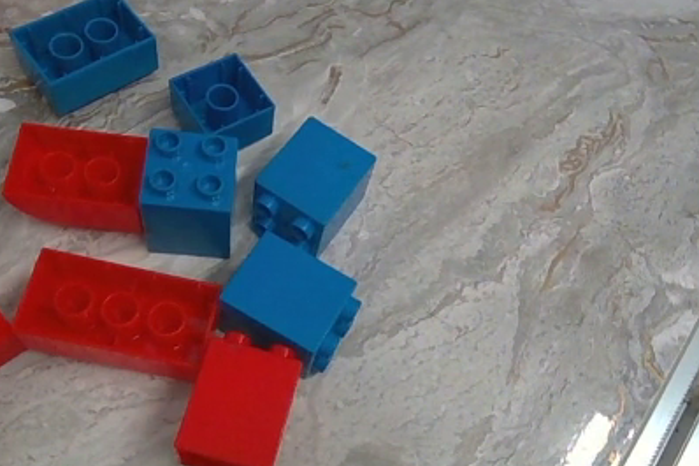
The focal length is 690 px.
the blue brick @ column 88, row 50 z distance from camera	11.1 inches
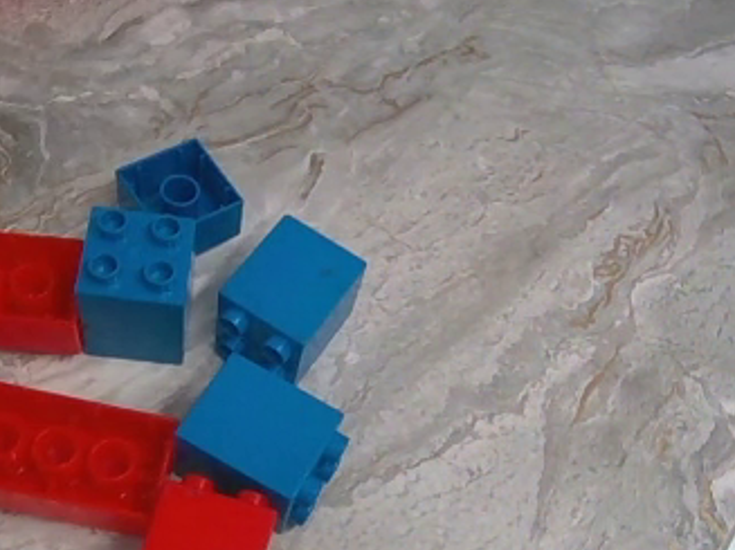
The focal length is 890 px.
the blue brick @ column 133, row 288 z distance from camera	10.1 inches
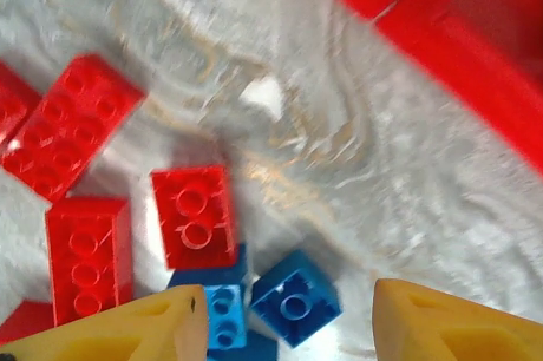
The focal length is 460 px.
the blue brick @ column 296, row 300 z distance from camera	8.6 inches
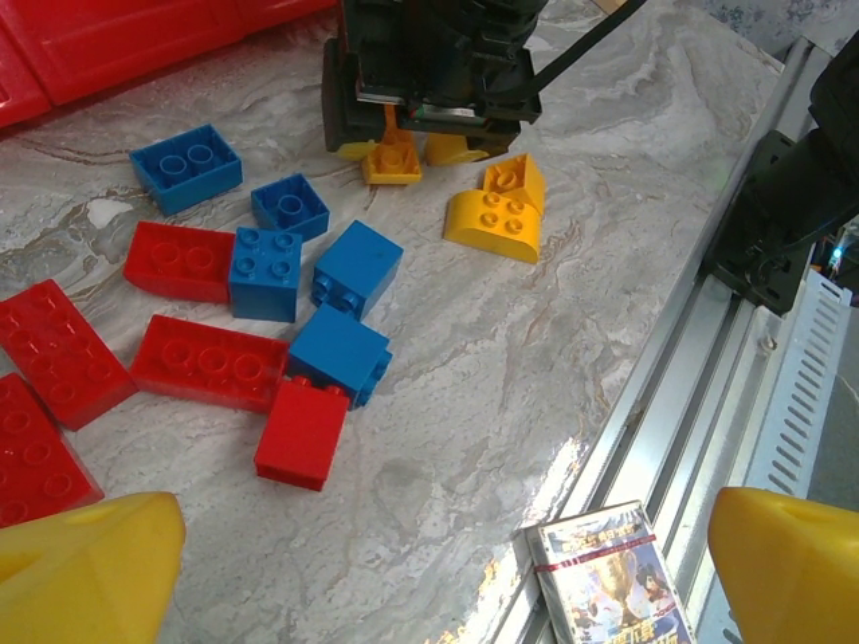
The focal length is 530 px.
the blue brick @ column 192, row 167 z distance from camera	11.4 inches
